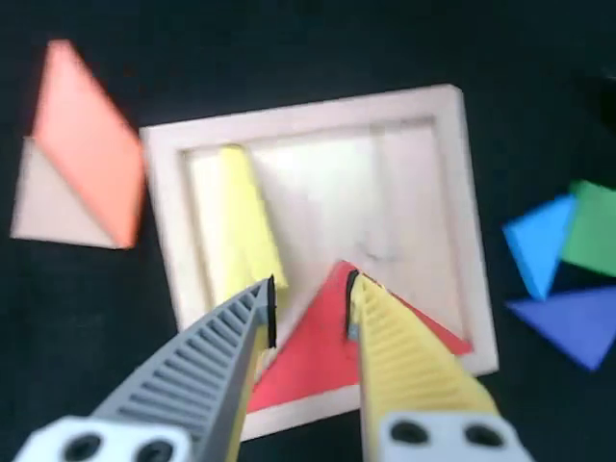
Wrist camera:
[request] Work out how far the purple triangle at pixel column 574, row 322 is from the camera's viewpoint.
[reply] 19.1 cm
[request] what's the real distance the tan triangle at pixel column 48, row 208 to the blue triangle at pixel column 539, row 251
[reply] 19.5 cm
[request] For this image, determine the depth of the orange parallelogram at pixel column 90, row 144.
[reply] 16.2 cm
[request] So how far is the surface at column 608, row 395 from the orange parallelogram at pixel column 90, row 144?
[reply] 24.5 cm
